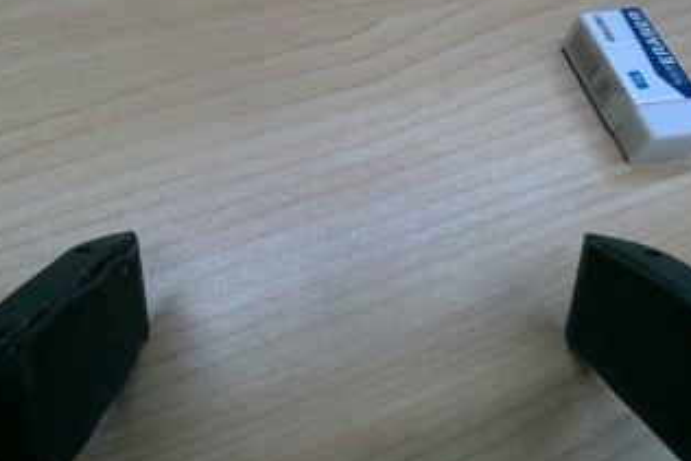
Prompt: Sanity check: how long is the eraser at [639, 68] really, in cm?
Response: approximately 4.4 cm

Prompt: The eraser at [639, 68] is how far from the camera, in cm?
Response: approximately 11.7 cm

